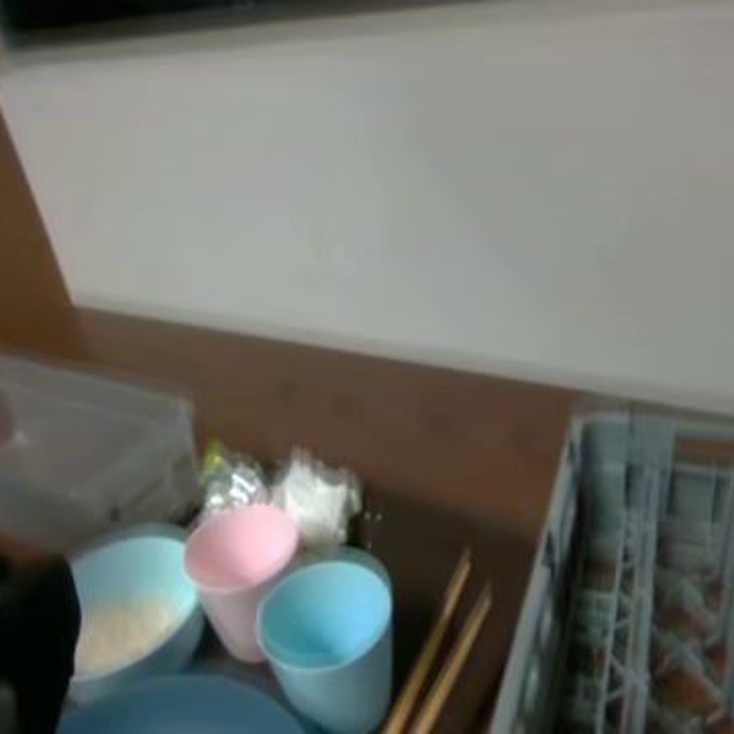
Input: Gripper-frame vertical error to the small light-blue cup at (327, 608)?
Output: Go 0.24 metres down.
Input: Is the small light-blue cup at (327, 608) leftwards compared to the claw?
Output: yep
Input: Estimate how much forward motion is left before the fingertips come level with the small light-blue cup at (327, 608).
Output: Close to 0.24 metres.
